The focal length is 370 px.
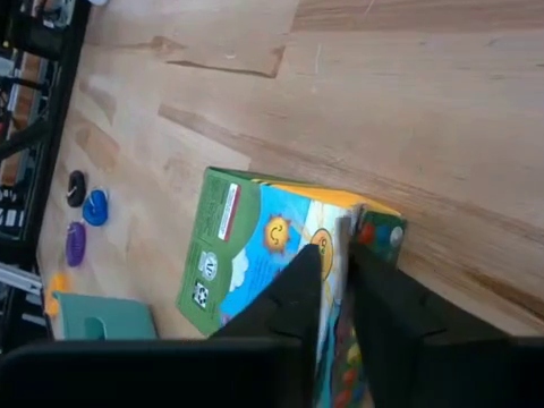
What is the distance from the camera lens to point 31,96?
1.446 meters

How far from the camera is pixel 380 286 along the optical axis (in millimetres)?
77

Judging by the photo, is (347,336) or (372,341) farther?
(347,336)

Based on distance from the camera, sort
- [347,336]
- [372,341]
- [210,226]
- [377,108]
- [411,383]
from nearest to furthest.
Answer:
1. [411,383]
2. [372,341]
3. [347,336]
4. [377,108]
5. [210,226]

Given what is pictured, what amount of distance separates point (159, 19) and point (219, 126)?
0.564ft

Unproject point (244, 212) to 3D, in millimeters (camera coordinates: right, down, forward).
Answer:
(-11, 3, 155)

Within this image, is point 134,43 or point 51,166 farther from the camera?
point 51,166

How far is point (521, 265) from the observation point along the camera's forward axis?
96 millimetres

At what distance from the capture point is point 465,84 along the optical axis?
0.114 m

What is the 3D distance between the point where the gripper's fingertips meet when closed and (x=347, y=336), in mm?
22

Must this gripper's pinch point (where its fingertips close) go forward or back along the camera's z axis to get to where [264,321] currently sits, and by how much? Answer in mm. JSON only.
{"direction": "back", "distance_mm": 44}

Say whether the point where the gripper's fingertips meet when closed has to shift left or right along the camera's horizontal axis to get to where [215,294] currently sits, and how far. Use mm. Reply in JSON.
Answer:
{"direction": "left", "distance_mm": 44}

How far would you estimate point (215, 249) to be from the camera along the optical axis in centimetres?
16.7

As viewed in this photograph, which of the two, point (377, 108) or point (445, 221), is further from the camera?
point (377, 108)

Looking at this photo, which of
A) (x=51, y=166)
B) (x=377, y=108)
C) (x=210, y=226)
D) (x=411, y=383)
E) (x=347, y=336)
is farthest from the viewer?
(x=51, y=166)

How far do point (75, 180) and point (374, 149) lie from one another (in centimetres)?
45.3

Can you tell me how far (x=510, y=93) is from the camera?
103mm

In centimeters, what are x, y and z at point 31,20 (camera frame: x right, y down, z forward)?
(-36.5, -27.9, 58.9)

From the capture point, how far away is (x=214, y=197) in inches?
6.83

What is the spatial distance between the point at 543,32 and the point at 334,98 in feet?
0.260

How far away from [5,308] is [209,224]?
708 mm

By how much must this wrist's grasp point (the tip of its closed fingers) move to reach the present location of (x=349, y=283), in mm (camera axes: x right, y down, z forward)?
(2, 5, -4)

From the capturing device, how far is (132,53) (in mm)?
394

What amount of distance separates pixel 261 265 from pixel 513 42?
11.1cm

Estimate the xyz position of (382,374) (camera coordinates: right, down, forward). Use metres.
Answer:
(0.023, 0.036, 0.076)

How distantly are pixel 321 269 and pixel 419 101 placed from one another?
0.249ft

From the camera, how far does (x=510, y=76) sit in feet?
0.338
